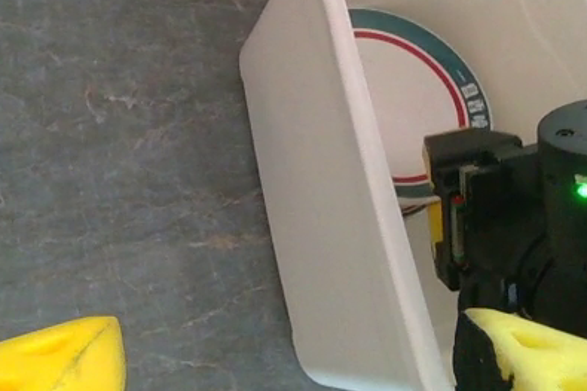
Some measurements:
<question>how far r the fingers from the round cream teal-and-red banded plate located at (425, 89)
[A] 0.119 m [B] 0.443 m [C] 0.229 m [D] 0.062 m</question>
<answer>[B] 0.443 m</answer>
